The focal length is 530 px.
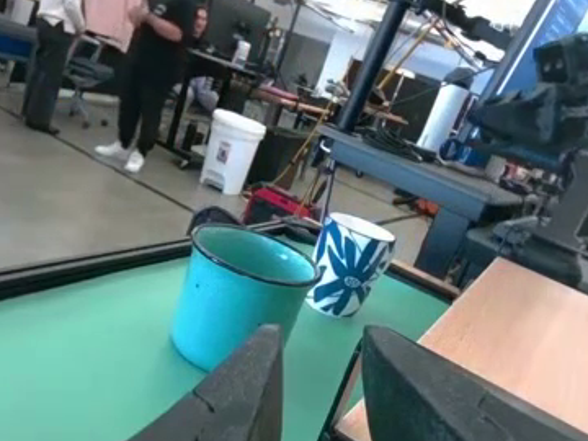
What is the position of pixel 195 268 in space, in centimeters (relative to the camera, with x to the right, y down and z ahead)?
(-7.7, 3.8, 40.6)

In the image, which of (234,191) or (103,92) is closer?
(234,191)

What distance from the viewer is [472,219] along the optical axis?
114.1 centimetres

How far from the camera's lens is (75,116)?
468.3 centimetres

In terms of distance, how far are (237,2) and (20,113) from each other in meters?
1.939

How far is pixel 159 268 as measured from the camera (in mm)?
562

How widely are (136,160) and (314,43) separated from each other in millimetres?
2158

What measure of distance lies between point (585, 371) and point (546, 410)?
0.073 m

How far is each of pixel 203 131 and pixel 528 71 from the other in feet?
12.222

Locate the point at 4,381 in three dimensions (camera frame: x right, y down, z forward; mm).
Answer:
(-187, 103, 326)

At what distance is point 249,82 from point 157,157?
96.9cm

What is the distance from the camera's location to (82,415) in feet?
1.051

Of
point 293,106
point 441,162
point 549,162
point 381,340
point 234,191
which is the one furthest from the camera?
point 293,106

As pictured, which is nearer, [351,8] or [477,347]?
[477,347]

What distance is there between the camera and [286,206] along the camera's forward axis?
3054 millimetres

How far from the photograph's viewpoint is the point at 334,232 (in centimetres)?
58.4

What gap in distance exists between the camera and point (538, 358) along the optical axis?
0.264 metres

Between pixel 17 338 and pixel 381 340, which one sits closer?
pixel 381 340

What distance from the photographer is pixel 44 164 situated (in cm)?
326.4

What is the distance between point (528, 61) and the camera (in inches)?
38.77

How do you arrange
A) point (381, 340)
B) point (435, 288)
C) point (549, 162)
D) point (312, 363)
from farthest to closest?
point (435, 288), point (549, 162), point (312, 363), point (381, 340)

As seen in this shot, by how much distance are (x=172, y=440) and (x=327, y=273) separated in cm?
53.4

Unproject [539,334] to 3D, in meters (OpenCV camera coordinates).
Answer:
(0.140, 0.065, 0.301)
